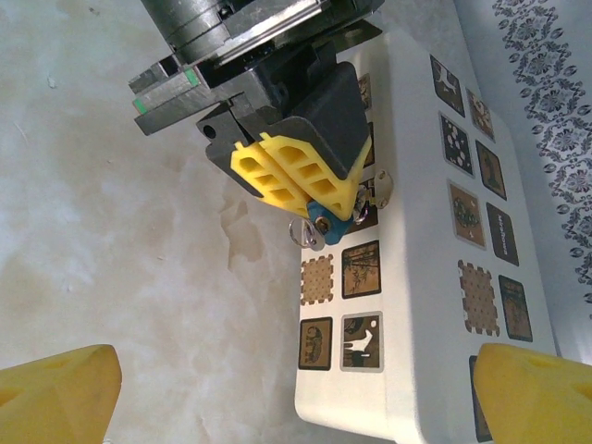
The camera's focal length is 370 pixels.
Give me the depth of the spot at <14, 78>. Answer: 18cm
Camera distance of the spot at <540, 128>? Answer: 51cm
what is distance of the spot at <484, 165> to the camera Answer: 27cm
